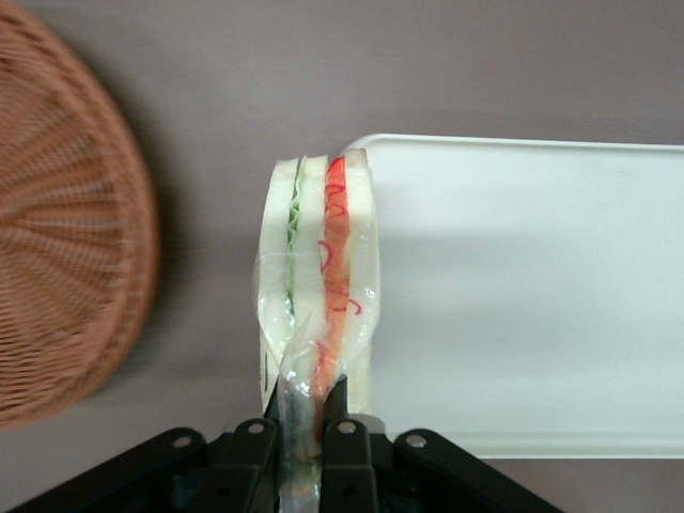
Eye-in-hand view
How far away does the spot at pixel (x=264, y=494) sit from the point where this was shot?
Approx. 3.8 inches

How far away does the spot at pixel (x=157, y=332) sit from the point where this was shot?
Approx. 13.0 inches

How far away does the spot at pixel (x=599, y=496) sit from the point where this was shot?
Approx. 15.1 inches

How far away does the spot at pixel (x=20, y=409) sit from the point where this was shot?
Approx. 11.4 inches

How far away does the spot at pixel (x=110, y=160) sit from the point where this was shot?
Approx. 9.5 inches

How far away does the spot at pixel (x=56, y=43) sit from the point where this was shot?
Approx. 9.0 inches

